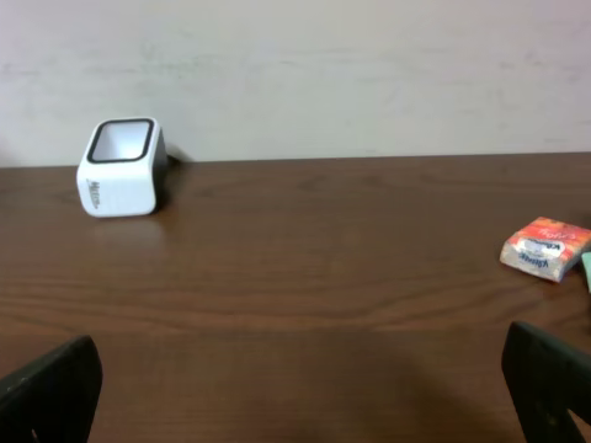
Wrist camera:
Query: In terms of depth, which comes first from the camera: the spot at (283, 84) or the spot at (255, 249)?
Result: The spot at (255, 249).
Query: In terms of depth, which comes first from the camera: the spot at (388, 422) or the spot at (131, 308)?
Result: The spot at (388, 422).
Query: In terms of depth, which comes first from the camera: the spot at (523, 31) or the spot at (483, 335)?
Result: The spot at (483, 335).
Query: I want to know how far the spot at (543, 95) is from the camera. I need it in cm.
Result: About 57.1 cm.
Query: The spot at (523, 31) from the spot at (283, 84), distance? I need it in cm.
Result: About 32.7 cm.
